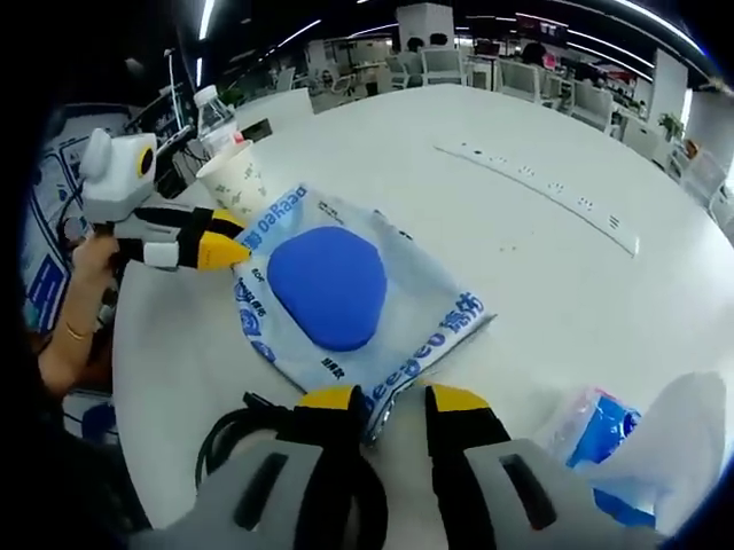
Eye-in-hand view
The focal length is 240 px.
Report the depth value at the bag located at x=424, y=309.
0.139 metres

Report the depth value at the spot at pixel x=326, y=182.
0.276 metres

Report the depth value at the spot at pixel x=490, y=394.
0.117 metres

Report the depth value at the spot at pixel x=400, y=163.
0.281 metres

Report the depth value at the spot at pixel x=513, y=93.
1.586 metres

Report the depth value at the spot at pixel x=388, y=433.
0.113 metres

